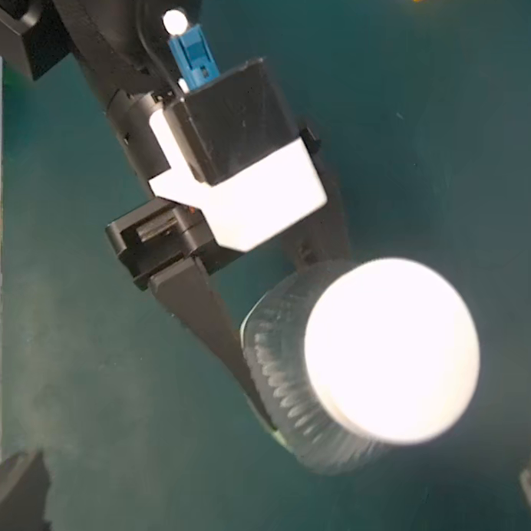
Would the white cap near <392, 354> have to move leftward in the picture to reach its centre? yes
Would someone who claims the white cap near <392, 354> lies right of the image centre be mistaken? no
